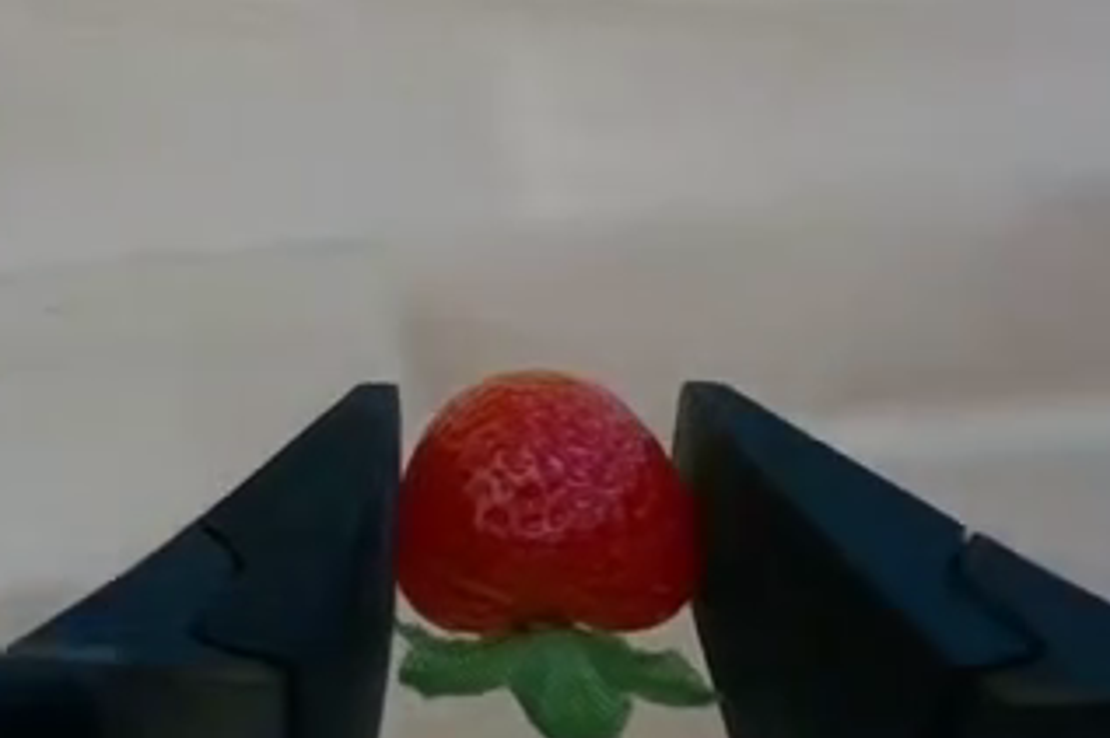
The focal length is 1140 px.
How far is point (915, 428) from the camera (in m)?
0.245
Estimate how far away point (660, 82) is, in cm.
25.4
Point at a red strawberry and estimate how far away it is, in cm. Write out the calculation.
Position in the image: (544, 494)
Endpoints: (542, 371), (549, 627)
Size in the image = sqrt((549 - 542)^2 + (627 - 371)^2) = 256 px
Actual size ≈ 2.1 cm
Depth = focal length * actual size / size in the image = 1140 * 2.1 / 256 = 9.4 cm
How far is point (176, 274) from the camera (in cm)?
22.7
